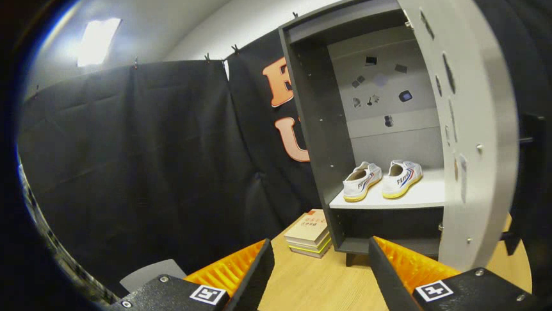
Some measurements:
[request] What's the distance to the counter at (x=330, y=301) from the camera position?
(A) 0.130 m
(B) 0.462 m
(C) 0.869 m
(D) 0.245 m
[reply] B
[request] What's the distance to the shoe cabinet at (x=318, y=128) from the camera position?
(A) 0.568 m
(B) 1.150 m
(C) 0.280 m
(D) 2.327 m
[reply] A
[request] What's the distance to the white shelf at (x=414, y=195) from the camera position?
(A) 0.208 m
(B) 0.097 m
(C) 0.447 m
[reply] C
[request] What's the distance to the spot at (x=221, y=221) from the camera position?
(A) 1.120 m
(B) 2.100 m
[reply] A
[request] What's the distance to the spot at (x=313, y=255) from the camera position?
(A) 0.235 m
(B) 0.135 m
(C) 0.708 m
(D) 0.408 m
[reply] C
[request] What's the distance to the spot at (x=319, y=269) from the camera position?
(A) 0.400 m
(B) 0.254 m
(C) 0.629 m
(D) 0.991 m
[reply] C
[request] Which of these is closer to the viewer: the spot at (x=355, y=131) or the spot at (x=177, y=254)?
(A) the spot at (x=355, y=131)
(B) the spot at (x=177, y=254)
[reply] A
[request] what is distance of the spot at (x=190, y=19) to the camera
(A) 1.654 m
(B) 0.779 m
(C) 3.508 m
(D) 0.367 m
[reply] A
